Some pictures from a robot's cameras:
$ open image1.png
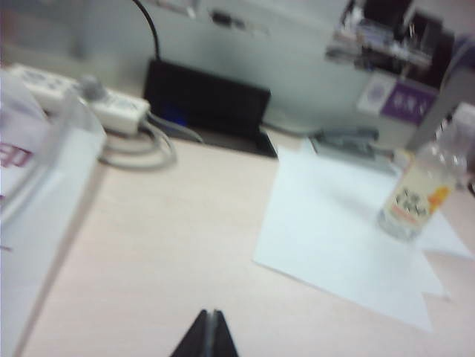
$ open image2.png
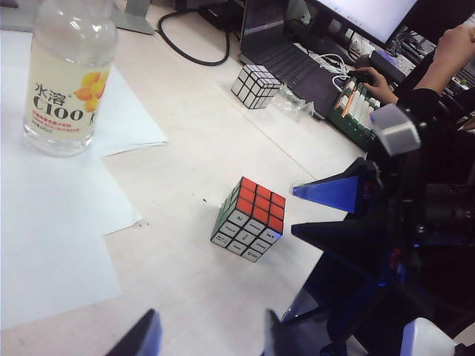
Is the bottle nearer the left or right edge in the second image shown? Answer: left
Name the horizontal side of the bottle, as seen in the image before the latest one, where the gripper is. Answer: left
